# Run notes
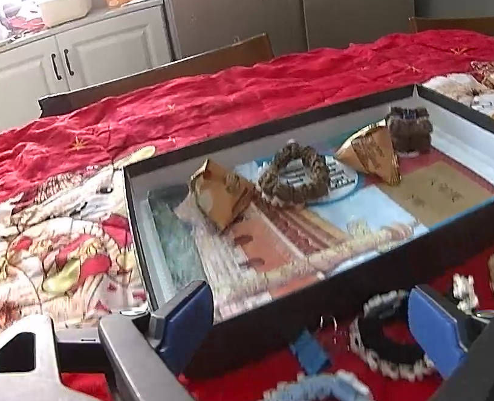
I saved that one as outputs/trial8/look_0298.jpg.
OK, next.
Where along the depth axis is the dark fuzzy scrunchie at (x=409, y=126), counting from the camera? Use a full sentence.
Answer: The z-distance from the camera to the dark fuzzy scrunchie at (x=409, y=126) is 38.9 cm.
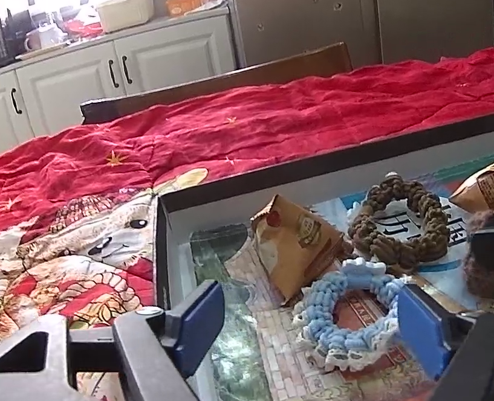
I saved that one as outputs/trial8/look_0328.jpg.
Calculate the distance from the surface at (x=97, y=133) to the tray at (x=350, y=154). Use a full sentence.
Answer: Going straight from the surface at (x=97, y=133) to the tray at (x=350, y=154) covers 33.0 cm.
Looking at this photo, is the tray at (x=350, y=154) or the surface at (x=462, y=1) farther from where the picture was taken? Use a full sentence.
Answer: Depth comparison of the tray at (x=350, y=154) and the surface at (x=462, y=1): the farther is the surface at (x=462, y=1).
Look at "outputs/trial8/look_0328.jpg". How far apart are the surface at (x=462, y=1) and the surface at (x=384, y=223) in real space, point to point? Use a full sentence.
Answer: Between the surface at (x=462, y=1) and the surface at (x=384, y=223), the distance is 141.4 cm.
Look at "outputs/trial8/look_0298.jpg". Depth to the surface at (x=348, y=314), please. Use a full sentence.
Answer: The distance between the lens and the surface at (x=348, y=314) is 25.7 cm.
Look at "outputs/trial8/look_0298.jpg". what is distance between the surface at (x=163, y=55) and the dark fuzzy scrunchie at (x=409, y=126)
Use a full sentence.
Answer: Measured in 3D, the distance from the surface at (x=163, y=55) to the dark fuzzy scrunchie at (x=409, y=126) is 157.7 cm.
